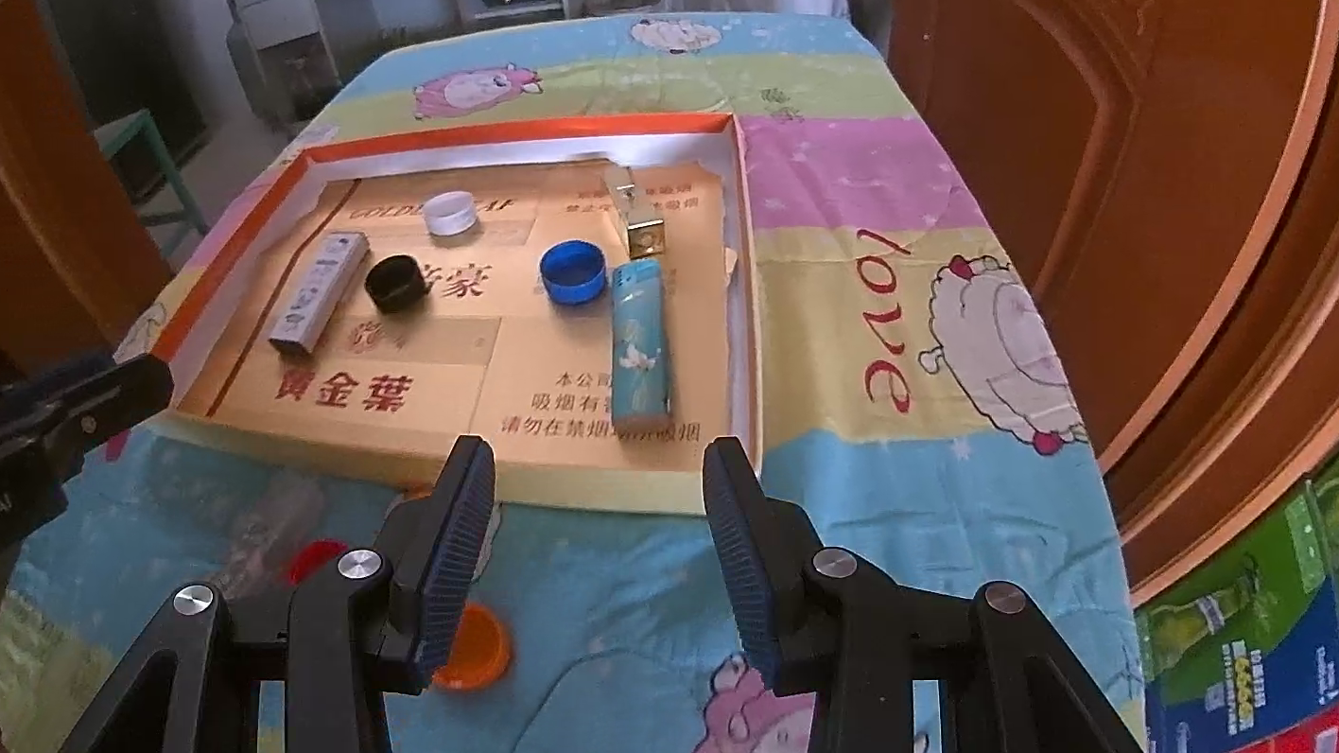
### From this photo, how wide is the blue cap at x=574, y=272? Round it.
1 inch

### In terms of distance to the camera, which is greater: the blue cap at x=574, y=272 or the teal lighter at x=642, y=367?
the blue cap

### Which is closer: the orange cap at x=479, y=653, the pastel sheep-print cloth at x=926, y=430?
the orange cap

